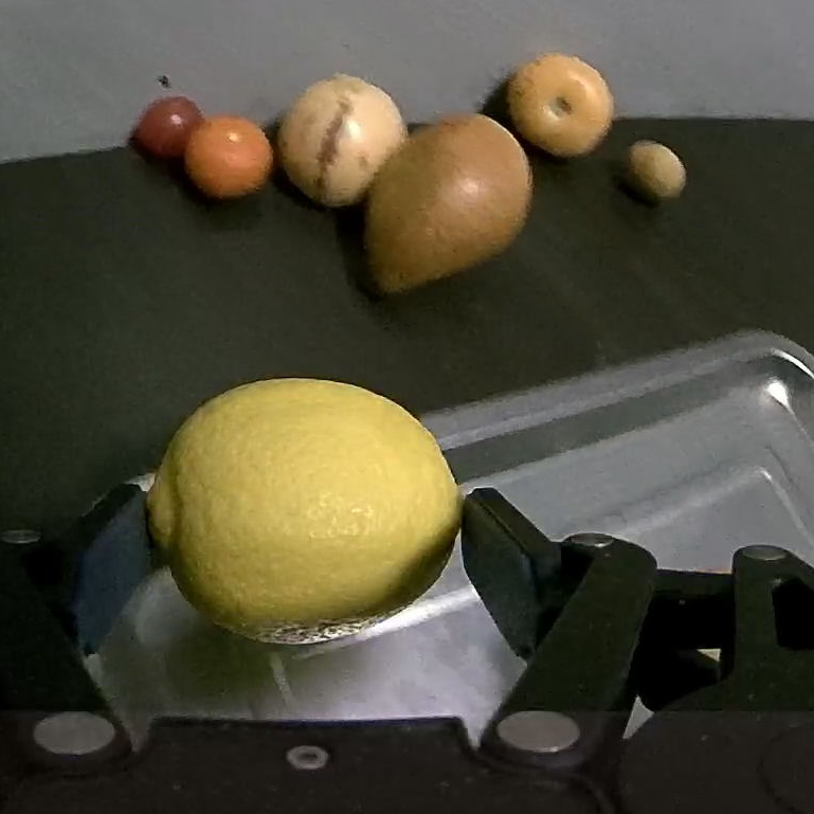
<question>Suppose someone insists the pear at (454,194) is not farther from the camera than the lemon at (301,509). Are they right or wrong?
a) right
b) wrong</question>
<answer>b</answer>
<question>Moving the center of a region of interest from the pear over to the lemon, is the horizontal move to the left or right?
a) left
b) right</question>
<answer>a</answer>
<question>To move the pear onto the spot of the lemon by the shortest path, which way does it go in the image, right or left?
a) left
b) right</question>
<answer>a</answer>
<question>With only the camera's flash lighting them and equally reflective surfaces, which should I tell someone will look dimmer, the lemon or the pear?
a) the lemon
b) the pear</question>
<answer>b</answer>
